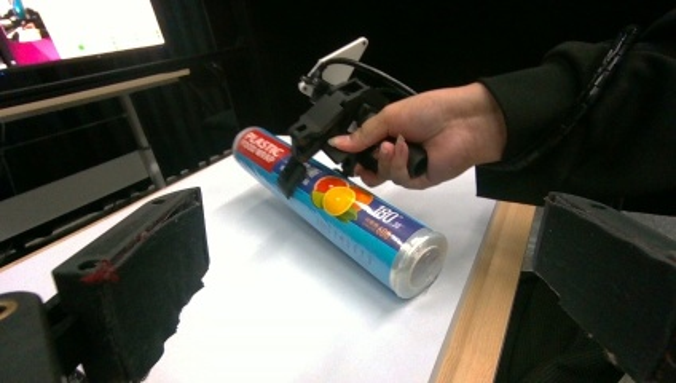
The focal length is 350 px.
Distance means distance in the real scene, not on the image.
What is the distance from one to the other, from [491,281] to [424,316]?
87mm

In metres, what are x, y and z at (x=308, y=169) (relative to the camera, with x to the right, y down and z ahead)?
(-0.030, -0.022, 0.355)

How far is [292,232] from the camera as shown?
40.6 cm

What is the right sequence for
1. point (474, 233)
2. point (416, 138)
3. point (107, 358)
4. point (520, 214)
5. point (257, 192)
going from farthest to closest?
point (257, 192), point (520, 214), point (474, 233), point (416, 138), point (107, 358)

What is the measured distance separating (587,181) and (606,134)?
0.037 meters

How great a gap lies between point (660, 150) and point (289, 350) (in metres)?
0.297

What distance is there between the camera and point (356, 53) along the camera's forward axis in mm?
380

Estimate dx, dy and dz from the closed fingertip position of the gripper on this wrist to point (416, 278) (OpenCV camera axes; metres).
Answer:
(0.051, 0.059, 0.152)

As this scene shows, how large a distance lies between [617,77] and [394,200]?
0.838 ft

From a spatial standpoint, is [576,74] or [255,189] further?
[255,189]

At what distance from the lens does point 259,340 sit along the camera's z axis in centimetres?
26.9

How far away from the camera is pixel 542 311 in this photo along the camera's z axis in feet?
0.947

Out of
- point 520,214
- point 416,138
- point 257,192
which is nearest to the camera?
point 416,138

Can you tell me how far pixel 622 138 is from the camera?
0.241m

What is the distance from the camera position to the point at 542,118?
0.819 feet

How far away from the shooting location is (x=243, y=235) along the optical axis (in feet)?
1.370

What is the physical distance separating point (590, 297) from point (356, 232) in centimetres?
21.5

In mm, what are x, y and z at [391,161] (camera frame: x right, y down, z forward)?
(46, -26, 302)

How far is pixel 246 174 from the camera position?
0.597 meters

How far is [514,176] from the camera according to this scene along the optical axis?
0.285 meters

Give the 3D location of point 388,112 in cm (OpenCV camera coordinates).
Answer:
(4.2, -6.7, 29.4)

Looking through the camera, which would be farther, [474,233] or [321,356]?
[474,233]

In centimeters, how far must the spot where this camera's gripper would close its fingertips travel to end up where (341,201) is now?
19.2

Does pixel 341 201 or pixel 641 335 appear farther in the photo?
pixel 341 201

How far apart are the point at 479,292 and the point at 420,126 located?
0.154 metres

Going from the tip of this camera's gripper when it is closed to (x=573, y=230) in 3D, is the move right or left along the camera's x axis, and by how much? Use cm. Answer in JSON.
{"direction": "right", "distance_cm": 4.5}

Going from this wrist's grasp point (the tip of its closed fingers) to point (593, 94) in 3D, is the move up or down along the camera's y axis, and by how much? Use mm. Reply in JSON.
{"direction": "up", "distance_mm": 74}
